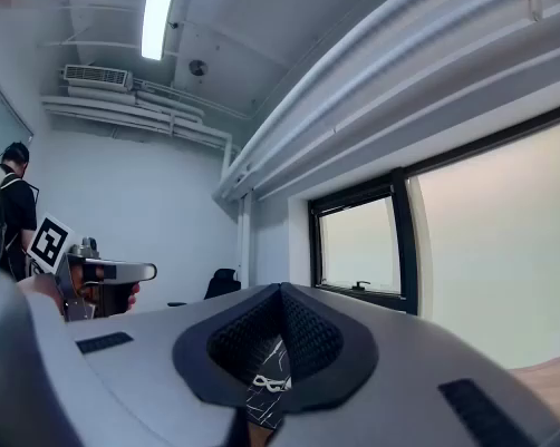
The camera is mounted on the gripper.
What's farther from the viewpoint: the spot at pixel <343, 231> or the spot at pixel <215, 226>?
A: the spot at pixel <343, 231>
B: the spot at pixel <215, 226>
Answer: B
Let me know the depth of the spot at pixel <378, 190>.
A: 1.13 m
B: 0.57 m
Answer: A
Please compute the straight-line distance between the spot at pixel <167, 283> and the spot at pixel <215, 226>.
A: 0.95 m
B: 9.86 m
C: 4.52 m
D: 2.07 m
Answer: A
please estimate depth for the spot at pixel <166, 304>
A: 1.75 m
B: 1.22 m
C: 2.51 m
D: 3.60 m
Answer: A
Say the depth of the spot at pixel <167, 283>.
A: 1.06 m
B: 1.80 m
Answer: B
